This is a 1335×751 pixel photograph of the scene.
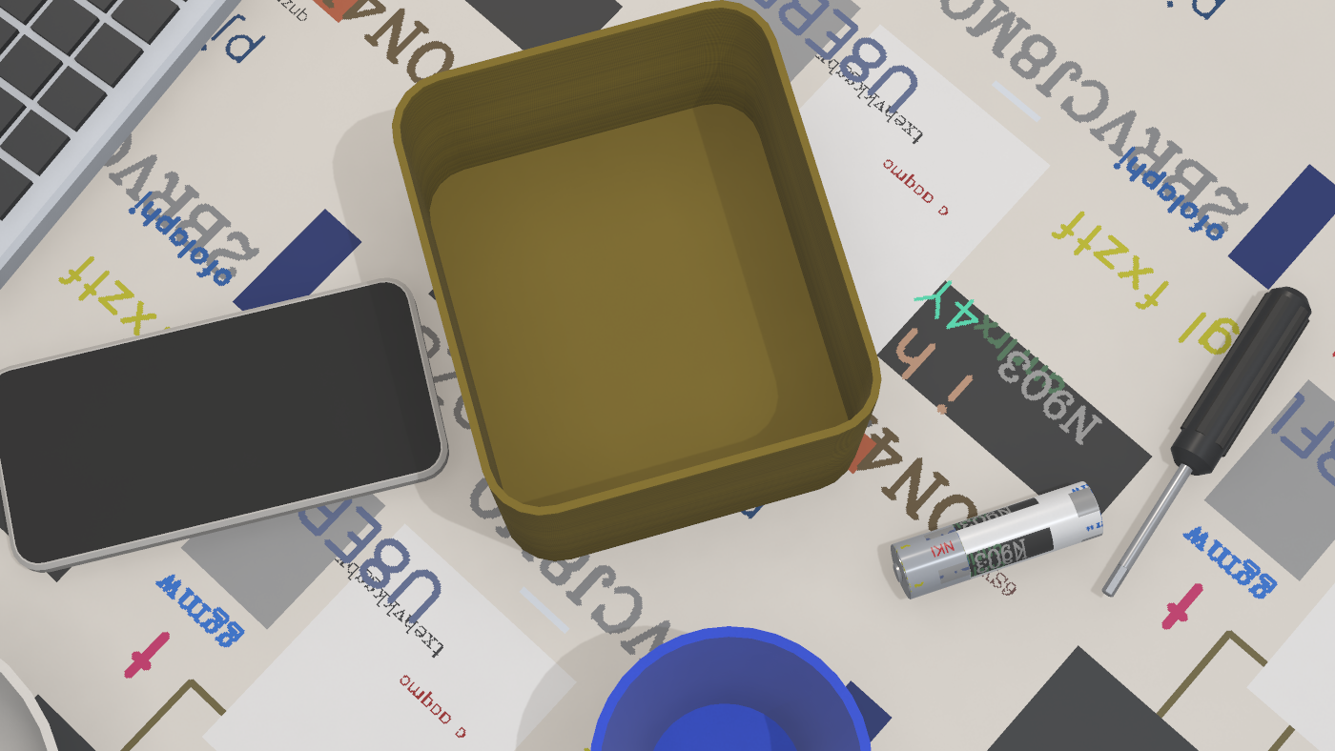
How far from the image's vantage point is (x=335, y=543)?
700 mm

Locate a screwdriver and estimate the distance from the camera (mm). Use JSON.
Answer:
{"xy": [1225, 404], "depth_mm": 693}

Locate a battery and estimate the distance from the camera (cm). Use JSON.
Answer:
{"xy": [996, 539], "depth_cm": 68.0}

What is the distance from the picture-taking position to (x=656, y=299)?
0.715 metres

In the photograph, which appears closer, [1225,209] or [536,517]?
[536,517]

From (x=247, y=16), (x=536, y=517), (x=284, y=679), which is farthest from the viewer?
(x=247, y=16)

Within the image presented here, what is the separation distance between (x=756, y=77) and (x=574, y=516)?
0.522ft

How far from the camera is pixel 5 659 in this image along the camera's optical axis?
0.691 meters

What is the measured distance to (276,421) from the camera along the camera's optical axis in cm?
70.1

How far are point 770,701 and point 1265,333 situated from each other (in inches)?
7.84

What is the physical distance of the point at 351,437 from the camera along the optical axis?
69.9 centimetres

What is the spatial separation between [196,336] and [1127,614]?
1.025 feet

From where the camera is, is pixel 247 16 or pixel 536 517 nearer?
pixel 536 517

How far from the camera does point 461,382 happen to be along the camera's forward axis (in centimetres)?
62.7

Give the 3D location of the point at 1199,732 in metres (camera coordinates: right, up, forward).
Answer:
(0.167, -0.112, 0.684)

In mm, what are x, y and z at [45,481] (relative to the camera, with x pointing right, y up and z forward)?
(-199, -34, 696)

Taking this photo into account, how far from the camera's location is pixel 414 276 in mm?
721

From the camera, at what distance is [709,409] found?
70.6cm

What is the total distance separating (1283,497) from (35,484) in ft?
1.313
